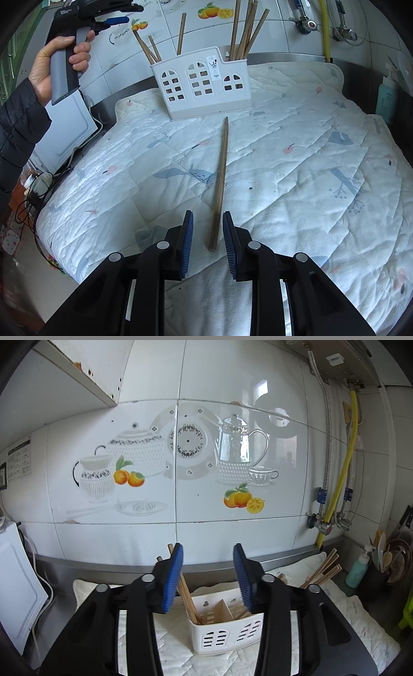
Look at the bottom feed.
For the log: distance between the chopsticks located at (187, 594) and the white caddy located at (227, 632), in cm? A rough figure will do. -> 9 cm
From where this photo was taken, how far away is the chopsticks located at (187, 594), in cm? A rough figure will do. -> 21 cm
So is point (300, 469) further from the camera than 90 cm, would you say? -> no
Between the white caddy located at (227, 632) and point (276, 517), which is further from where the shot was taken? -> point (276, 517)
